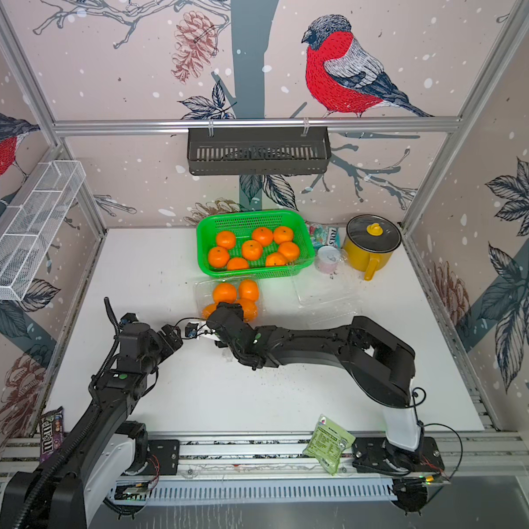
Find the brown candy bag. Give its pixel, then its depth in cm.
(52, 423), 78.7 cm
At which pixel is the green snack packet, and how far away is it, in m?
(323, 234), 1.160 m
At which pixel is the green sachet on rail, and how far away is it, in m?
(325, 445), 0.754 m
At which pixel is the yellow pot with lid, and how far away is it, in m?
(370, 240), 1.026 m
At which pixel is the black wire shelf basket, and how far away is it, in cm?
(215, 151), 107.8 cm
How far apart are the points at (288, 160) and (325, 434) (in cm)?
80.1
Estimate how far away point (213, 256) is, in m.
1.070
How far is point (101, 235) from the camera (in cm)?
126.0
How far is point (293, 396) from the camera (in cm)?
84.3
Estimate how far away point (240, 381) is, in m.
0.863
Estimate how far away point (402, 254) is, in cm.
115.7
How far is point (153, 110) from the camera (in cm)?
92.8
